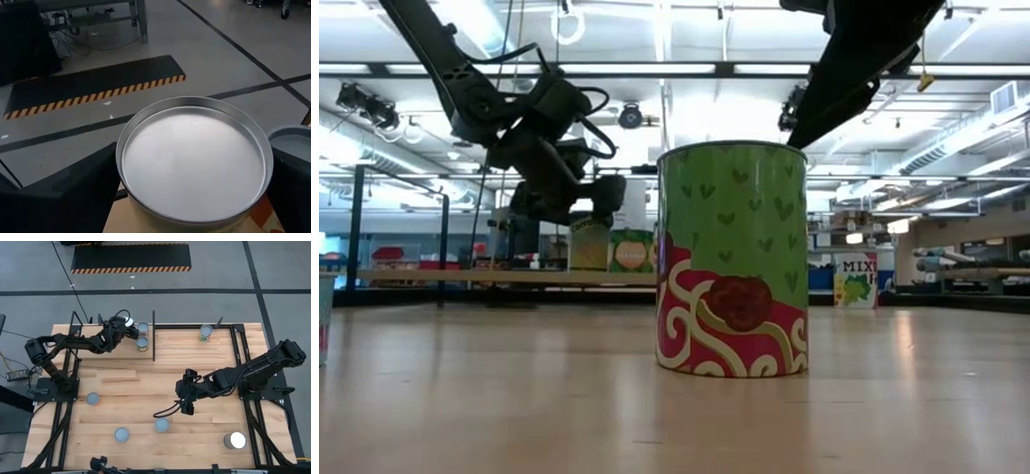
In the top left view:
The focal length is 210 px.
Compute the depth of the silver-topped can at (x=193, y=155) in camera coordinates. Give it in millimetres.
94
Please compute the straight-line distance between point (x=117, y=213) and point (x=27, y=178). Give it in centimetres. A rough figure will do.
127
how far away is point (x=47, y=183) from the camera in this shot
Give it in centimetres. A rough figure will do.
7
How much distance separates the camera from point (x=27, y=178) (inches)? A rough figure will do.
48
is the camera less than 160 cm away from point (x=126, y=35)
no
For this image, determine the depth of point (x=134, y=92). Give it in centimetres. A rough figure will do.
173
